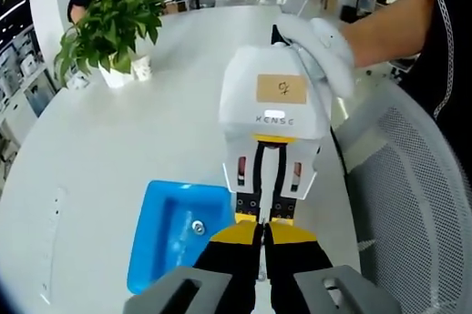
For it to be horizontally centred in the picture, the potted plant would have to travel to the right.
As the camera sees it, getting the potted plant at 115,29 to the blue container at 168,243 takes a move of 20.6 centimetres to the right, 40.4 centimetres down and 7.5 centimetres back.
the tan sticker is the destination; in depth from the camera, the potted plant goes closer
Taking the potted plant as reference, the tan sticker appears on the right side in the photo.
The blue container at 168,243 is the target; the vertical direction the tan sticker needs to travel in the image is down.
